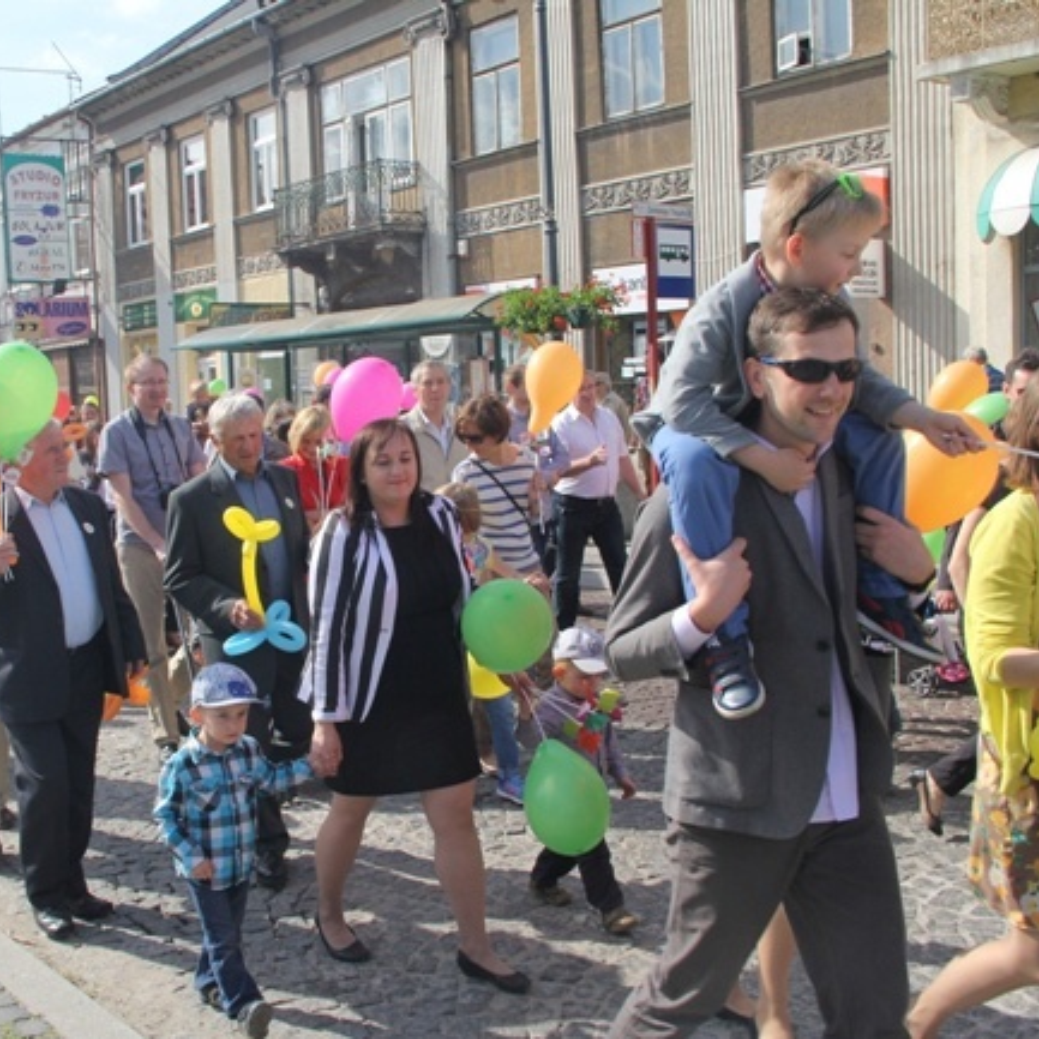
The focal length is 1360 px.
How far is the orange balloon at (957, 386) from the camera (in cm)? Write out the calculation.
Edges: (928, 406), (984, 365)
True size ~ 28.9 cm
Size in the image = sqrt((984 - 928)**2 + (406 - 365)**2) = 69 px
Distance = focal length * true size / size in the image = 1360 * 28.9 / 69 = 569.6 cm
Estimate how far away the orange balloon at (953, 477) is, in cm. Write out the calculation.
Edges: (961, 415), (960, 520)
True size ~ 29.3 cm
Size in the image = sqrt((961 - 960)**2 + (520 - 415)**2) = 105 px
Distance = focal length * true size / size in the image = 1360 * 29.3 / 105 = 379.5 cm
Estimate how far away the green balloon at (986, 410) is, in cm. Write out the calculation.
Edges: (972, 401), (1003, 419)
True size ~ 15.0 cm
Size in the image = sqrt((1003 - 972)**2 + (419 - 401)**2) = 36 px
Distance = focal length * true size / size in the image = 1360 * 15.0 / 36 = 566.7 cm
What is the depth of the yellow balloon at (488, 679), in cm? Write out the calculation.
Edges: (466, 659), (511, 692)
True size ~ 19.5 cm
Size in the image = sqrt((511 - 466)**2 + (692 - 659)**2) = 56 px
Distance = focal length * true size / size in the image = 1360 * 19.5 / 56 = 473.6 cm
